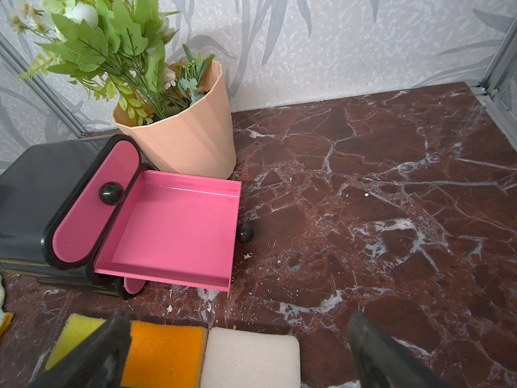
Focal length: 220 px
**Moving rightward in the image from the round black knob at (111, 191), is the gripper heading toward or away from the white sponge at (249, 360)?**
toward

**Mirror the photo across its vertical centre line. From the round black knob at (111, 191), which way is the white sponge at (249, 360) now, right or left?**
left

